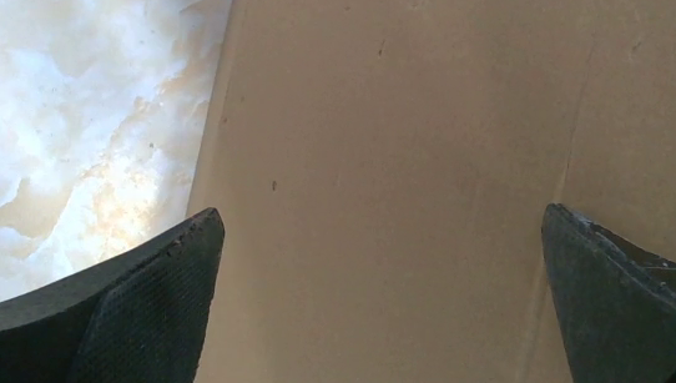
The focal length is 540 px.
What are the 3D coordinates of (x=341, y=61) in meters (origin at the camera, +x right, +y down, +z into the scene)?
(0.002, -0.053, 0.219)

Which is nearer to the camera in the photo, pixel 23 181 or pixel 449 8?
pixel 449 8

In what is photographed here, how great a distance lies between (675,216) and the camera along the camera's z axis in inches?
4.73

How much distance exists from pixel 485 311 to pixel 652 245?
0.171ft

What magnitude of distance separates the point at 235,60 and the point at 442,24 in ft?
0.508

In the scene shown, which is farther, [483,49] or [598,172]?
[483,49]

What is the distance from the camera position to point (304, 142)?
23.5 cm

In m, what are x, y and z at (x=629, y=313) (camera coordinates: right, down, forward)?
(0.052, 0.022, 0.093)

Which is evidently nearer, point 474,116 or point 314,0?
point 474,116

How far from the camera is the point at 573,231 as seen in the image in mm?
121

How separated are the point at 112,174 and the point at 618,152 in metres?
0.272

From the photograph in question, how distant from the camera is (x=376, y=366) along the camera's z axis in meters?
0.191

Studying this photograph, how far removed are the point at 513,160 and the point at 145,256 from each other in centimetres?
10.1

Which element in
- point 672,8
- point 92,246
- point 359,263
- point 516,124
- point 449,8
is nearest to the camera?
point 672,8

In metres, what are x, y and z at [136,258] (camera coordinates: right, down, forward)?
(-0.039, 0.013, 0.109)

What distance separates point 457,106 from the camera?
6.72 inches

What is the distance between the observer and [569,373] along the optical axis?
0.453 feet

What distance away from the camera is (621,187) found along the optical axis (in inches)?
5.10

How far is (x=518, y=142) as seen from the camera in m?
0.153

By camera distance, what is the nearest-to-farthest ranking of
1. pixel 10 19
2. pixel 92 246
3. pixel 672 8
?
pixel 672 8 → pixel 10 19 → pixel 92 246

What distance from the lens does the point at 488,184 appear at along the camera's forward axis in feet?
0.525

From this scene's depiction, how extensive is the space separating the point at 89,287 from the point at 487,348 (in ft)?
0.359
